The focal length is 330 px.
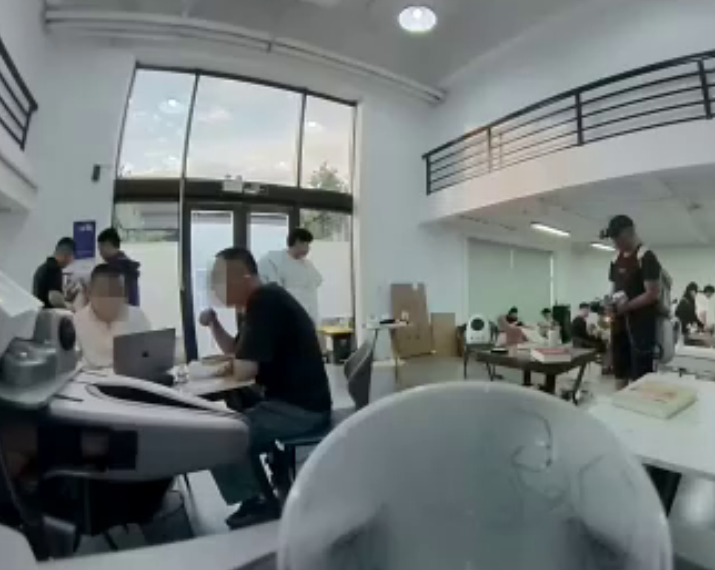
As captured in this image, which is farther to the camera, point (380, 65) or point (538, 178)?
point (380, 65)

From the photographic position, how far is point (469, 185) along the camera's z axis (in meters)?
5.02

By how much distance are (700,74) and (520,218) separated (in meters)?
3.89

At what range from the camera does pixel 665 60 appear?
7.859 ft

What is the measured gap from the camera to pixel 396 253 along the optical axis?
599.0 centimetres

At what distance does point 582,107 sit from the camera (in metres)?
3.40

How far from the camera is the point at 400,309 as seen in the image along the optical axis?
5.73m

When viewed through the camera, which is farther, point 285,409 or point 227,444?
point 285,409

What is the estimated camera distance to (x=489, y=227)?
6638mm

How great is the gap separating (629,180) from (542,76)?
207.0cm

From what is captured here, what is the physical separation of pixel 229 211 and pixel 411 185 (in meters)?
3.08

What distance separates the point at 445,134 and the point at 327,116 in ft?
6.77

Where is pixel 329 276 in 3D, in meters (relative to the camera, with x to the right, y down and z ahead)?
(-0.467, -0.152, 5.886)

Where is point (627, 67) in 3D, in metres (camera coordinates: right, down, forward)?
(2.831, -2.775, 2.835)

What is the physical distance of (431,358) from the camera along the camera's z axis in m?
5.68

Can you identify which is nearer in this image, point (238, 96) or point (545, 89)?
point (545, 89)

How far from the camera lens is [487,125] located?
15.737 feet

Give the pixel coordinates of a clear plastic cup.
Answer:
(476, 555)
